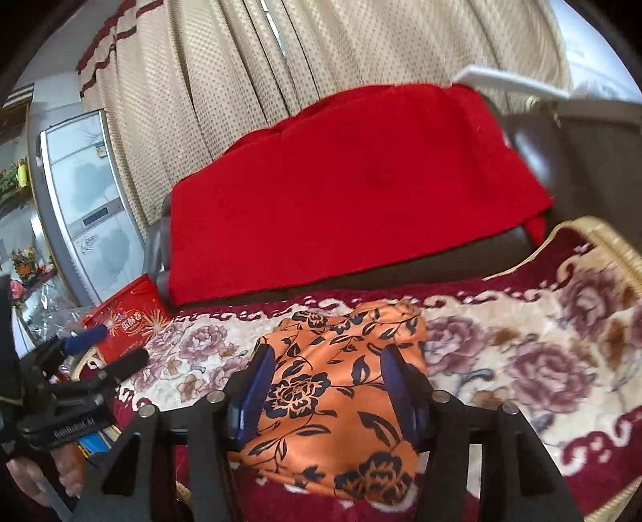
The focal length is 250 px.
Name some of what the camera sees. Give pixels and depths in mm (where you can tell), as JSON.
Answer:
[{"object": "floral blanket", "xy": [522, 361], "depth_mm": 240}, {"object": "orange floral garment", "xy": [341, 406], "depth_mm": 225}, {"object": "refrigerator", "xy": [84, 201]}]

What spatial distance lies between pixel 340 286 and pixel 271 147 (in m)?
0.514

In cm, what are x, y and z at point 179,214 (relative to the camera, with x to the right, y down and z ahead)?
(-59.7, -27.9, 86.1)

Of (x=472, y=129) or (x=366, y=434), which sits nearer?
(x=366, y=434)

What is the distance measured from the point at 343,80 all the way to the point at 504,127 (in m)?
0.590

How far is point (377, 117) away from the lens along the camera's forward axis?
21.67 inches

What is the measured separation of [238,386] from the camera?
8.5 cm

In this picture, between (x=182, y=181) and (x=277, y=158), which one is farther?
(x=182, y=181)

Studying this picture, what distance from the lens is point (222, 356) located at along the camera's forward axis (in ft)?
1.589

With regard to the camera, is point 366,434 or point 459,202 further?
point 459,202

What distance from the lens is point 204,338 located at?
55.2 cm

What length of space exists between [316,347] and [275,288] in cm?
38.0

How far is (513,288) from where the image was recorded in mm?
384

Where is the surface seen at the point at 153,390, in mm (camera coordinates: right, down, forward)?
(-376, 240, 408)

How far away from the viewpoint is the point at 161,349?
56.1 cm

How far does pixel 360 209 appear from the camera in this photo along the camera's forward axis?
0.575 m

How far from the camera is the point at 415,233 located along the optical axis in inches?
20.31

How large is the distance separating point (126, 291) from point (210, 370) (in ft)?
1.506
